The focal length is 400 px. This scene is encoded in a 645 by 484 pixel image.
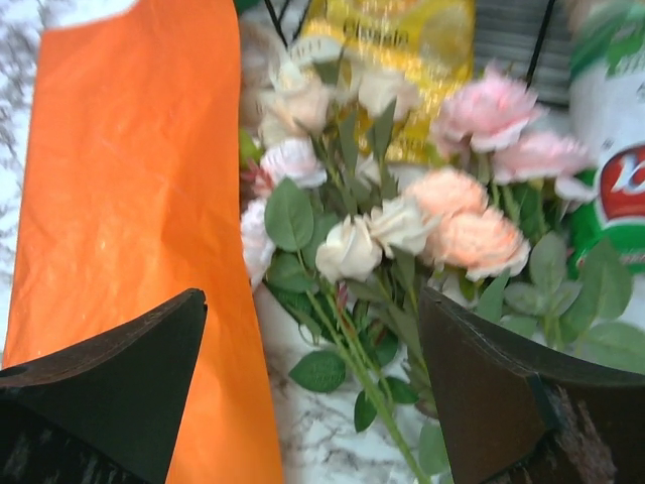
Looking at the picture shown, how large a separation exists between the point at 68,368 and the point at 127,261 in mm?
324

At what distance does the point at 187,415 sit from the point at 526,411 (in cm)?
31.0

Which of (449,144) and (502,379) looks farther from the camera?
(449,144)

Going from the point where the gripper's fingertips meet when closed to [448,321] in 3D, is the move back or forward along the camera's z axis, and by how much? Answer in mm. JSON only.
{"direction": "back", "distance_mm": 37}

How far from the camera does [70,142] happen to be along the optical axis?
1.354ft

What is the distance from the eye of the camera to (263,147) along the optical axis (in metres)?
0.33

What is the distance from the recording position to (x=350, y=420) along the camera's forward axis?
300 mm

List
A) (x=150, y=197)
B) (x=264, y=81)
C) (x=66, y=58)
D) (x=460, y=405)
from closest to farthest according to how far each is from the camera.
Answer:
(x=460, y=405)
(x=264, y=81)
(x=150, y=197)
(x=66, y=58)

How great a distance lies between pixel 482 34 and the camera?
34.3cm

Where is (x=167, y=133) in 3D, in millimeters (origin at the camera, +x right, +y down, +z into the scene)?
(-156, -109, 389)

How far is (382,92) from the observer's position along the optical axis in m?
0.28

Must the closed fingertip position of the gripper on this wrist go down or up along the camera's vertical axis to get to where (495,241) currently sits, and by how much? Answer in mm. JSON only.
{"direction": "up", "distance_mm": 21}

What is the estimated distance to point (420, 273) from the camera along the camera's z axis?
276 millimetres

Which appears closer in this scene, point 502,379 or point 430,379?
point 502,379

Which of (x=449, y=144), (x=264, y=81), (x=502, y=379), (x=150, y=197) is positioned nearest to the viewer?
(x=502, y=379)

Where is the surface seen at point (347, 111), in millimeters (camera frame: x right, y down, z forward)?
(17, -101, 301)

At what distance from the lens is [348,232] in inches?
10.00

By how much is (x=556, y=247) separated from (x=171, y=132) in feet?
1.13

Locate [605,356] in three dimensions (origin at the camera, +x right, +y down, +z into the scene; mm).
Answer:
(175, 70, 245)

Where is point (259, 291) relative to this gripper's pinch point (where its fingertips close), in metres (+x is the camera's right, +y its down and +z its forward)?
(-0.050, 0.021, 0.188)

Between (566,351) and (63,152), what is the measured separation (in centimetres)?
48.9

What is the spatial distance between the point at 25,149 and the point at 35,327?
0.642 feet

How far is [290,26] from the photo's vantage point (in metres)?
0.40

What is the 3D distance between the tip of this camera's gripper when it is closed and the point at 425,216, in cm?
12.8

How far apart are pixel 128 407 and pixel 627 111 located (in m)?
0.30

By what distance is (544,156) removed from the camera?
0.25 m

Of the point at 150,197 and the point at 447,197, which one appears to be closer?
the point at 447,197
